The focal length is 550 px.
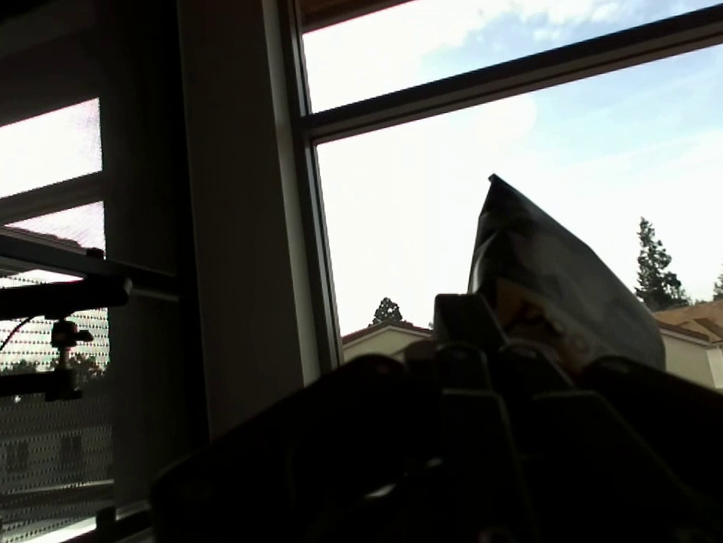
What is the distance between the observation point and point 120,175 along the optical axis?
1235 millimetres

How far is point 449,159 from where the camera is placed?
4.961ft

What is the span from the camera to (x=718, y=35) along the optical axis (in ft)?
4.50

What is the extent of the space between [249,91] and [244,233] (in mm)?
384

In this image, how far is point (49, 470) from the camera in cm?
92.9

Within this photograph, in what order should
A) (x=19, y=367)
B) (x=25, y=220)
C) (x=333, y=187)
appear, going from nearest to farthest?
(x=19, y=367) < (x=25, y=220) < (x=333, y=187)

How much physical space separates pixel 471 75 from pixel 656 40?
0.45 metres

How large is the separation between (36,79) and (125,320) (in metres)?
0.50

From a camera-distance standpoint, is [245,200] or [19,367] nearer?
[19,367]

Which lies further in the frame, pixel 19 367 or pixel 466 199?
pixel 466 199

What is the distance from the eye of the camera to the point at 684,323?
4.284 ft

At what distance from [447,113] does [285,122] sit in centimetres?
44.8

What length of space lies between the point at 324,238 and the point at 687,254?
2.973 feet

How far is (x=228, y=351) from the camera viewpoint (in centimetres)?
136.3

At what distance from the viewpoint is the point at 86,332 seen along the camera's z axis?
0.70m

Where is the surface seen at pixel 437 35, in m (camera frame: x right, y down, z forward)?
(0.216, -0.673, 1.581)

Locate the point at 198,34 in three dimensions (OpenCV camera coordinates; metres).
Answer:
(-0.453, -0.658, 1.534)

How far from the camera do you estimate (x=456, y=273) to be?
1.46m

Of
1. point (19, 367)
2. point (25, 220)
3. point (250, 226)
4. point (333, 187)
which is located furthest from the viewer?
point (333, 187)

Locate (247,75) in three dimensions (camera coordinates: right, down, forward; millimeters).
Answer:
(-304, -521, 1472)

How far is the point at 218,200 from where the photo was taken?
1.43m

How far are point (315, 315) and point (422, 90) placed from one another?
0.68 m
